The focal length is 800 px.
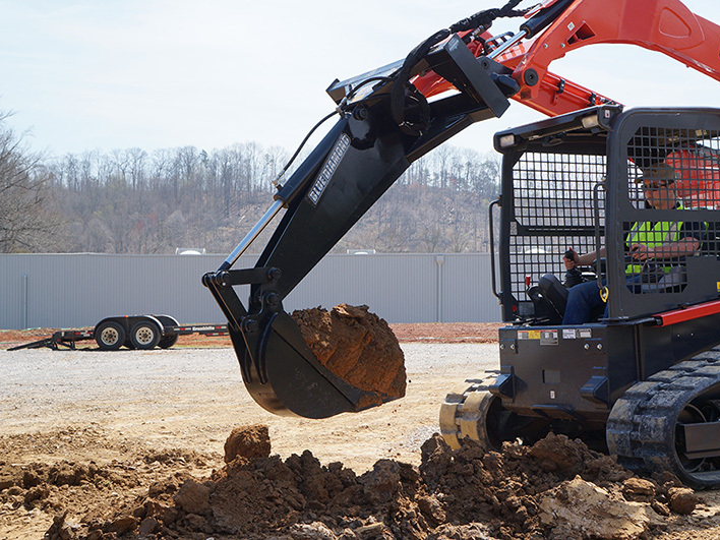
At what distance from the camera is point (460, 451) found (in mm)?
5188

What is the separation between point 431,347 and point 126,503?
638 inches

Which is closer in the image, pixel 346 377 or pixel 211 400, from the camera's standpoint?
pixel 346 377

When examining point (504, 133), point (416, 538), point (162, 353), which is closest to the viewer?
point (416, 538)

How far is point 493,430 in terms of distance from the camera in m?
6.61

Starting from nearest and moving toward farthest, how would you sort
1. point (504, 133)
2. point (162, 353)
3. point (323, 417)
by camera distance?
point (323, 417) < point (504, 133) < point (162, 353)

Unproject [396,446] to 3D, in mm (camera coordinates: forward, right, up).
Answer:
(7787, 351, -1726)

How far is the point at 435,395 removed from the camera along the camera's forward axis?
11176 mm

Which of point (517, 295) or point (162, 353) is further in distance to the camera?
point (162, 353)

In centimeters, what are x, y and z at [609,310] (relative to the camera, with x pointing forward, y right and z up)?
(547, 170, -28)

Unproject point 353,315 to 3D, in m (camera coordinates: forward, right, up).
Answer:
(5.32, -0.04, -0.31)

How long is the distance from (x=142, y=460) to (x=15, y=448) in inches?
59.1

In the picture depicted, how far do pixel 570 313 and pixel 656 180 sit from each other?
3.72ft

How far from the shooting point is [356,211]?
17.6ft

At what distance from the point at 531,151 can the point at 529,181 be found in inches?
10.4

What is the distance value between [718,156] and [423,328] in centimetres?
2254

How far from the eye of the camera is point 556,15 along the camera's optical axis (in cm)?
612

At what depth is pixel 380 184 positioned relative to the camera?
549 centimetres

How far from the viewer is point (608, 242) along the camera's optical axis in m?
5.47

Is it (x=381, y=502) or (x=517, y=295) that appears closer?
(x=381, y=502)

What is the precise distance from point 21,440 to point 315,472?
424 cm

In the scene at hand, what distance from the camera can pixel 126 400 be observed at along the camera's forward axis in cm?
1143

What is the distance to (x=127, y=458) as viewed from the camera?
7067 millimetres
